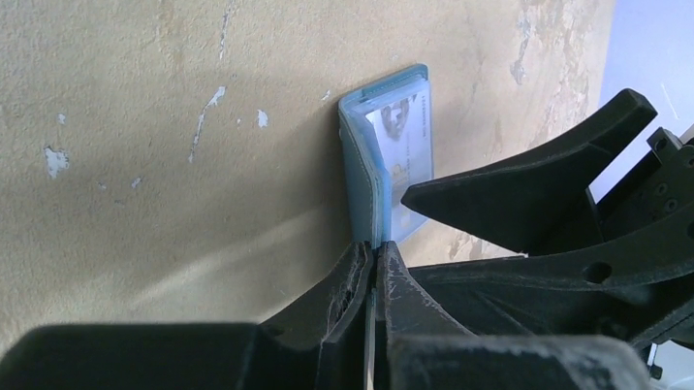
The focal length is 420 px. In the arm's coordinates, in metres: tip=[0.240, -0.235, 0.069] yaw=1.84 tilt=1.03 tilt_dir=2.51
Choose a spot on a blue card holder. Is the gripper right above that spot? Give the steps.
Blue card holder: pixel (384, 111)
Spot straight below the gripper: (267, 214)
Offset right in the picture ≈ 0.062 m
Offset up in the picture ≈ 0.042 m
Picture right, in the arm's axes = (cos(yaw), sin(yaw)) = (cos(1.84), sin(1.84)) = (-0.266, 0.964)
Picture up, in the arm's axes = (-sin(yaw), cos(yaw)) = (-0.964, -0.266)
Move = offset right × picture right + offset up × picture up = 0.062 × (-0.266, 0.964) + 0.042 × (-0.964, -0.266) = (-0.057, 0.049) m
New position = tip + move = (0.240, -0.235) + (-0.057, 0.049) = (0.183, -0.186) m
Distance to move = √((-0.057)² + 0.049²) = 0.075 m
Lined up (within 0.02 m)? 0.075 ≥ 0.02, so no
